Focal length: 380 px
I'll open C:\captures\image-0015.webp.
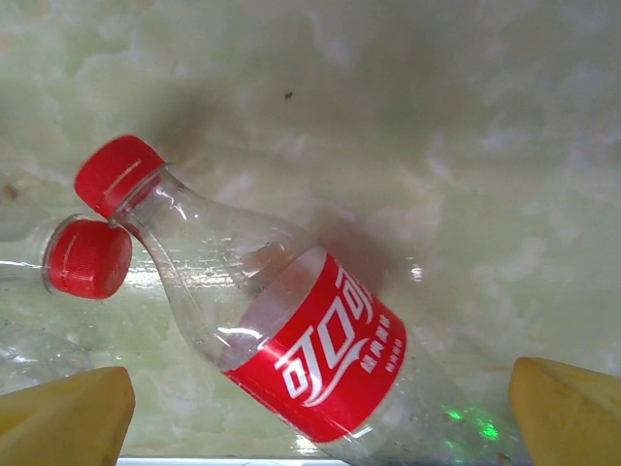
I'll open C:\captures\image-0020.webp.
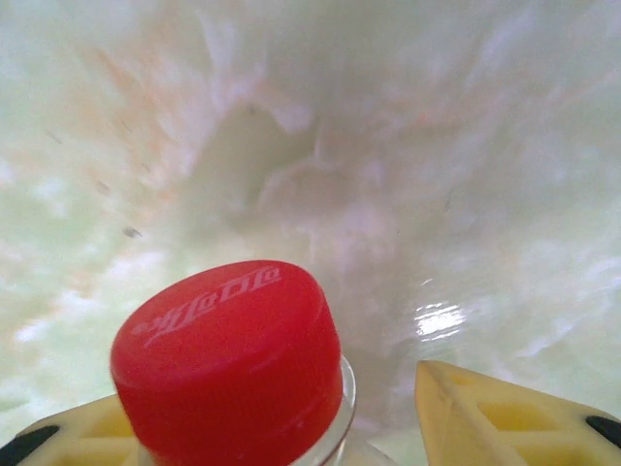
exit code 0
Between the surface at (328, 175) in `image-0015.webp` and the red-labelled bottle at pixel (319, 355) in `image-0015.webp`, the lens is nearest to the red-labelled bottle at pixel (319, 355) in `image-0015.webp`.
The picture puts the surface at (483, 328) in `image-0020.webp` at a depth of 14.1 centimeters.
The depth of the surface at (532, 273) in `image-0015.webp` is 17.6 centimeters.
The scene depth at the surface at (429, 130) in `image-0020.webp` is 12.5 centimeters.
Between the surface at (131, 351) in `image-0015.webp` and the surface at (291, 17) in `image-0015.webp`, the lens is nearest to the surface at (291, 17) in `image-0015.webp`.
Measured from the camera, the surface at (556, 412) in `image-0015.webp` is 7.7 centimeters away.
